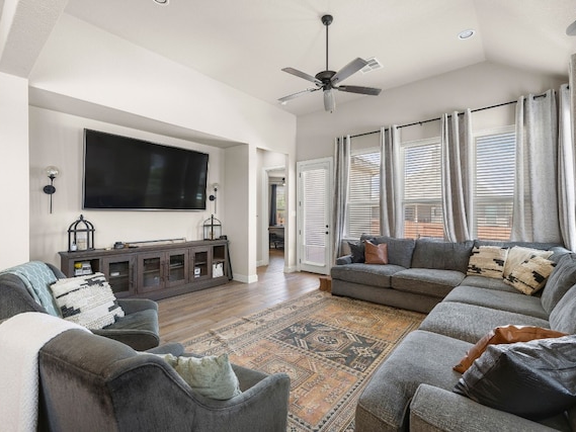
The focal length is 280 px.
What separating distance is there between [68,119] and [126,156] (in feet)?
2.42

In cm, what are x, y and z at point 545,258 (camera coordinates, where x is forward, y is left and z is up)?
(274, -262, -43)

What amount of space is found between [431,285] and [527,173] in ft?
6.36

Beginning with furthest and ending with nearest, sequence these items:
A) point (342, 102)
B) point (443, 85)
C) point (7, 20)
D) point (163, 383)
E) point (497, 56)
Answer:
point (342, 102), point (443, 85), point (497, 56), point (7, 20), point (163, 383)

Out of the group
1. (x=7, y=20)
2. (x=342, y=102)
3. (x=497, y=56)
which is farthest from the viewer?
(x=342, y=102)

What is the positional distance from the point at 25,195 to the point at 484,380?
12.3 ft

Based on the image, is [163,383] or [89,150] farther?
[89,150]

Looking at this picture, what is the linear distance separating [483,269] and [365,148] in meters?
2.75

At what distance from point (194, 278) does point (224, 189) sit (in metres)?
1.78

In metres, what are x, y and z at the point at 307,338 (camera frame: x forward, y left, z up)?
(2.74, -0.19, -1.20)

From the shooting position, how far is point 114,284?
12.5 ft

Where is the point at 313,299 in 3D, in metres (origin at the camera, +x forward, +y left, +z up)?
(3.93, -0.36, -1.18)

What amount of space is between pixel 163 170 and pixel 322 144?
119 inches

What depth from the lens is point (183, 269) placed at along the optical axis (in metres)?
4.43

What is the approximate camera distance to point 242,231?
5.07 meters

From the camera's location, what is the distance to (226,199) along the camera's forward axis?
541 centimetres

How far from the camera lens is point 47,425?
3.27 ft

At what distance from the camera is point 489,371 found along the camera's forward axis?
0.93m

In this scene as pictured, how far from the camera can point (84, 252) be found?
3.55 meters

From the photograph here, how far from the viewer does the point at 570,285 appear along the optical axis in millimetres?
1973

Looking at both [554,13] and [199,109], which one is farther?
[199,109]

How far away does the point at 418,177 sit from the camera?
4.50 m
